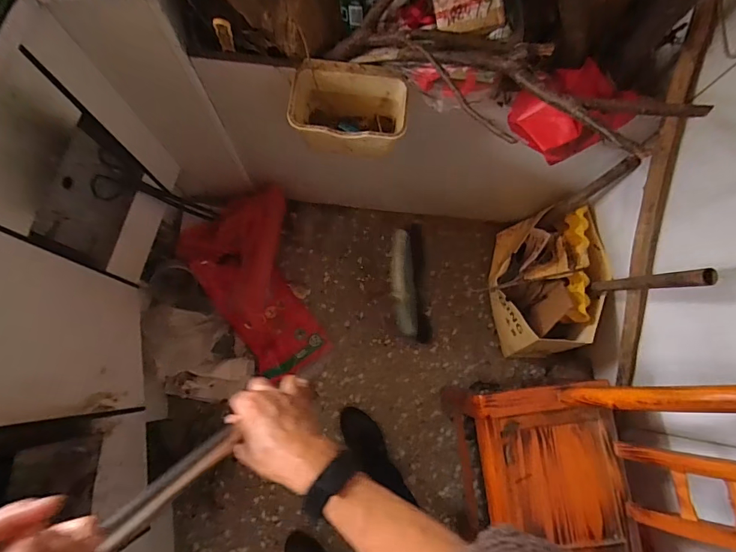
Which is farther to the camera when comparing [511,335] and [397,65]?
[511,335]

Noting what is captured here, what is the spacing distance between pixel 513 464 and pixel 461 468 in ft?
1.211

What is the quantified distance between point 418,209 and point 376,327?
0.421 metres

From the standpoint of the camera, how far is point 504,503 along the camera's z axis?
0.831 meters

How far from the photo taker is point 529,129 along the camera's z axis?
2.328ft

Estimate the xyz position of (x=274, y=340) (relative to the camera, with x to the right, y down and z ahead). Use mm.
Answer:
(-269, 186, 1220)

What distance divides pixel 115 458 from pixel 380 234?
86.9 centimetres

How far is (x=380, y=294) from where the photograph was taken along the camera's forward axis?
4.194ft

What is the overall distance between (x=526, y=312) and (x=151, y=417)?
0.973 meters

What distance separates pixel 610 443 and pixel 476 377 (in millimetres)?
415

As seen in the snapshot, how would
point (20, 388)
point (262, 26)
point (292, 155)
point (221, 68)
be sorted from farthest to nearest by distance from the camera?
1. point (292, 155)
2. point (221, 68)
3. point (262, 26)
4. point (20, 388)

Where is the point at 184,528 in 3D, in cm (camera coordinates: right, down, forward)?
(-49.2, 67.7, 113.5)

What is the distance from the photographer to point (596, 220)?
104.8cm

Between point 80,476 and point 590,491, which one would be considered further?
point 590,491

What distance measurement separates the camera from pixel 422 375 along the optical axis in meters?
1.223

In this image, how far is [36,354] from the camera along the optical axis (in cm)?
67.6

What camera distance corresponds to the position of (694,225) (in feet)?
2.515

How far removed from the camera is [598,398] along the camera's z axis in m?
0.783

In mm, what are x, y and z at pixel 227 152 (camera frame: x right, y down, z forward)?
(-384, -338, 1157)

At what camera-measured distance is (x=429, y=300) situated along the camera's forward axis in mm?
1289

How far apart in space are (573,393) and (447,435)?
1.505 ft

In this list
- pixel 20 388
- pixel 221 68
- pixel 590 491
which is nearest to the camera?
pixel 20 388

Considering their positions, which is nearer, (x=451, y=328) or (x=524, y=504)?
(x=524, y=504)
